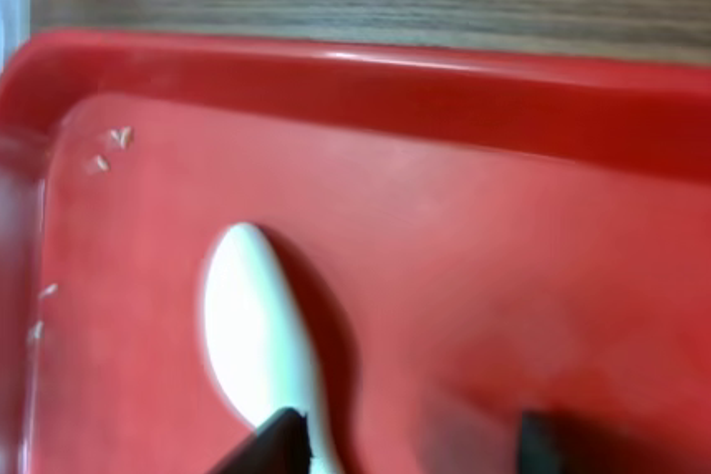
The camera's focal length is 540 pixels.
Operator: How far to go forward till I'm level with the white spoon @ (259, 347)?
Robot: 2.9 cm
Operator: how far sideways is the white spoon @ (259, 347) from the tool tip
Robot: Left by 3.5 cm
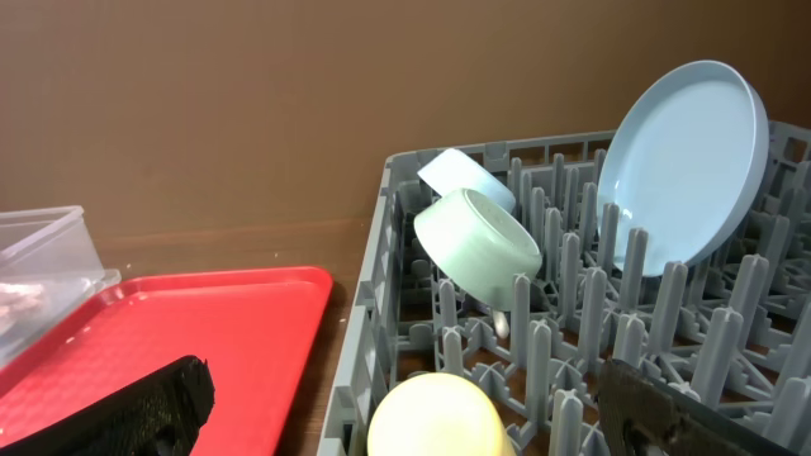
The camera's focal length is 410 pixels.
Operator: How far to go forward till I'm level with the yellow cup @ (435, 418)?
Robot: 5.5 cm
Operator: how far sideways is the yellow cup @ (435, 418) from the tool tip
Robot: Right by 1.4 cm
